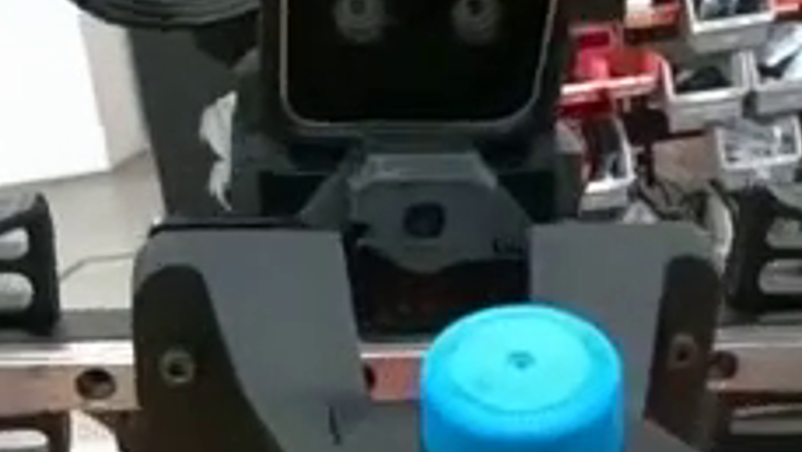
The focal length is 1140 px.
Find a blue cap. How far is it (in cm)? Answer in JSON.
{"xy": [520, 411], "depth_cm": 8.6}
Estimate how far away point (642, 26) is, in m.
2.06
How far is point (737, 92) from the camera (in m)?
1.99
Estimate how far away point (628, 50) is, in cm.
208.9
